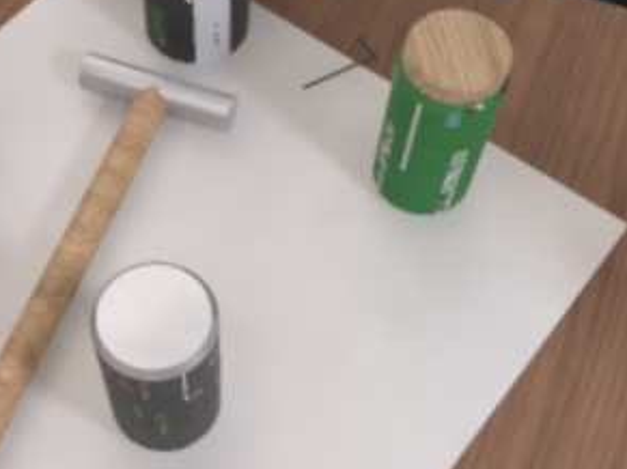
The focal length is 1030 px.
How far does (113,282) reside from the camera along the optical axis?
1.701 ft

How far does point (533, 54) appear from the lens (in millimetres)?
773

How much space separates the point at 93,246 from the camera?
2.114 ft

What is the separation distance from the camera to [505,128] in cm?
73.9

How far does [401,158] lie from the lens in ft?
2.115

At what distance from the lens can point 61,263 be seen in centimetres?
62.9

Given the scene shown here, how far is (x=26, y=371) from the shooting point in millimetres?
598

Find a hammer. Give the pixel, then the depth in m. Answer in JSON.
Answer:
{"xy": [67, 267], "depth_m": 0.629}
